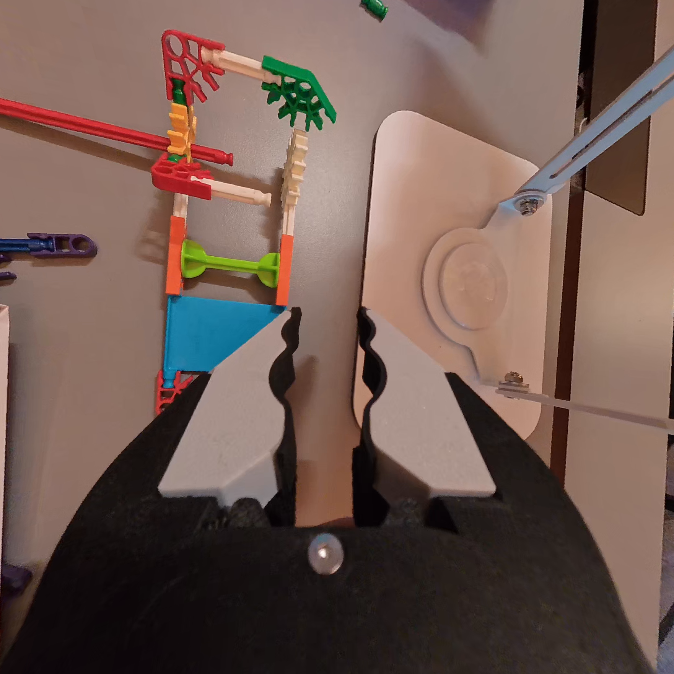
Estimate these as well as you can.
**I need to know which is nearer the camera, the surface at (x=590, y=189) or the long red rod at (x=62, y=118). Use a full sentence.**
Of the surface at (x=590, y=189) and the long red rod at (x=62, y=118), the one in front from the camera's view is the long red rod at (x=62, y=118).

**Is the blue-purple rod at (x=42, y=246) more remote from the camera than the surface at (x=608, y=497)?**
no

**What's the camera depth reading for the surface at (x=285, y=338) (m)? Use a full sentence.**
The surface at (x=285, y=338) has a depth from the camera of 0.113 m.

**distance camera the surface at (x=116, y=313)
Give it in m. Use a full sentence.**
In this image, the depth of the surface at (x=116, y=313) is roughly 0.150 m.

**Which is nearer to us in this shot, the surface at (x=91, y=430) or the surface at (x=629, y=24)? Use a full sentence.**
When the surface at (x=91, y=430) and the surface at (x=629, y=24) are compared by distance to the camera, the closer is the surface at (x=91, y=430).

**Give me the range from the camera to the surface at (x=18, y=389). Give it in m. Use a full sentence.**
The surface at (x=18, y=389) lies at roughly 0.135 m from the camera.

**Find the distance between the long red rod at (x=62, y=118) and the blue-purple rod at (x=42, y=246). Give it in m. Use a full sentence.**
The Euclidean distance from the long red rod at (x=62, y=118) to the blue-purple rod at (x=42, y=246) measures 0.058 m.

